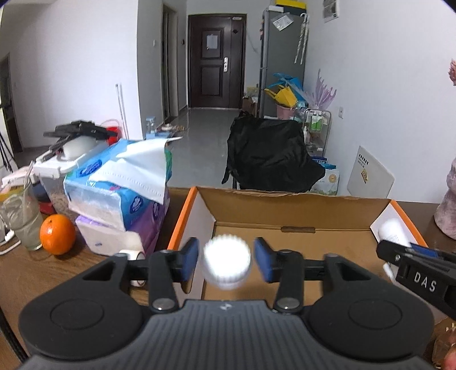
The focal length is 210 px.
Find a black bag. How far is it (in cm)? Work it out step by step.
Position in the image: (268, 156)
Endpoints: (227, 148), (312, 159)
Size in pixels = sqrt((312 - 227)**2 + (159 - 148)**2) = 86 px
Actual size ~ 51.3 cm
Distance = focal length * actual size / size in pixels = 210 * 51.3 / 86 = 125.3 cm
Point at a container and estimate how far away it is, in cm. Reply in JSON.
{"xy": [51, 171], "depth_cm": 23.3}
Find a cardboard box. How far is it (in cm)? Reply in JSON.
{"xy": [315, 225], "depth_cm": 32.1}
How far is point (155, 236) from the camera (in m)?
0.285
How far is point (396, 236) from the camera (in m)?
0.251
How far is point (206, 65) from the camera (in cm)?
385.8
